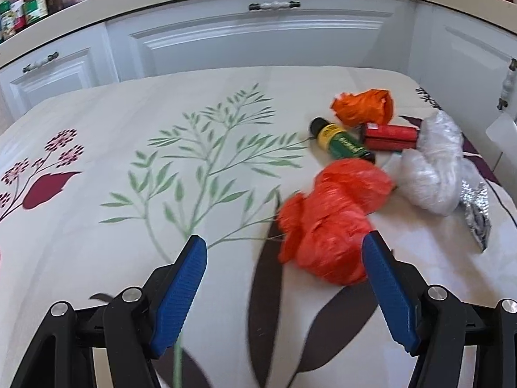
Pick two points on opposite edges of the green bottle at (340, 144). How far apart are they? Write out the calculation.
Real span ≈ 2.5 cm
Opposite edges: (331, 156), (350, 133)
Span in pixels = √((350 − 331)² + (156 − 133)²) = 30 px
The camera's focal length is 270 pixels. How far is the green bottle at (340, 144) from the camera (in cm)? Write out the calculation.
Distance = focal length × real span / span in pixels = 270 × 2.5 / 30 = 22.5 cm
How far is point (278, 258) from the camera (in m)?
0.161
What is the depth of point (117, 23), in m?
0.470
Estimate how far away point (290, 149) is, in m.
0.245
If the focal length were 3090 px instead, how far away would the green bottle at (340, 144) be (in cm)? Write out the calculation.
Distance = focal length × real span / span in pixels = 3090 × 2.5 / 30 = 257.5 cm
